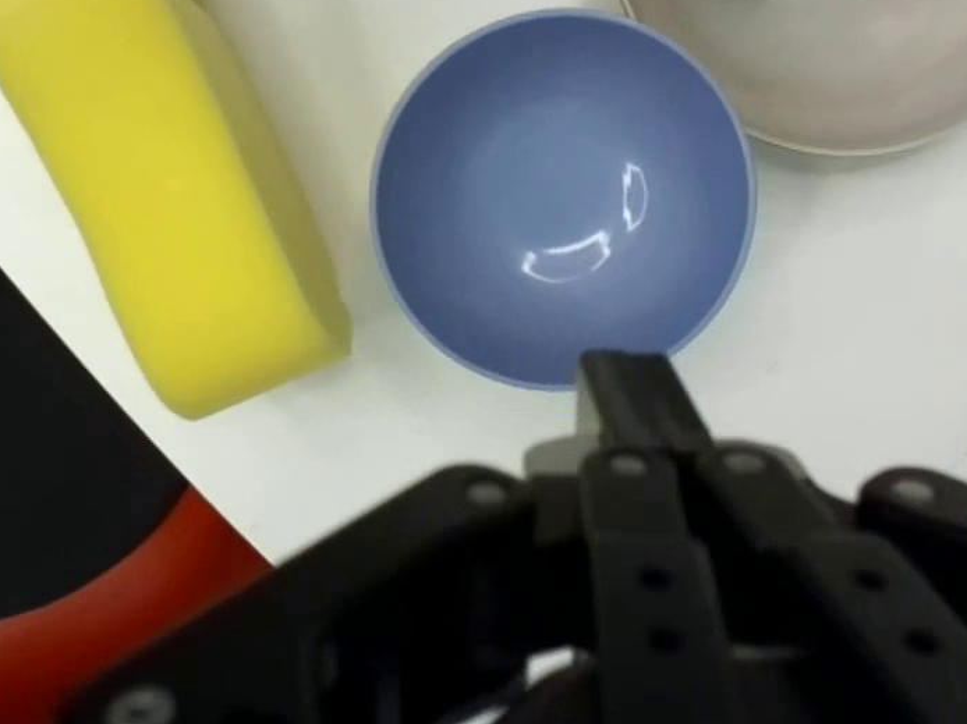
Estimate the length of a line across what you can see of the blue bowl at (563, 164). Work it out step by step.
Actual size ≈ 15.2 cm
Edges: (379, 257), (743, 132)
Size in pixels = √((743 - 379)² + (257 - 132)²) = 385 px
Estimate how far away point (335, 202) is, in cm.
49.0
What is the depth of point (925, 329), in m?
0.514
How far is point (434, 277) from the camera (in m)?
0.445
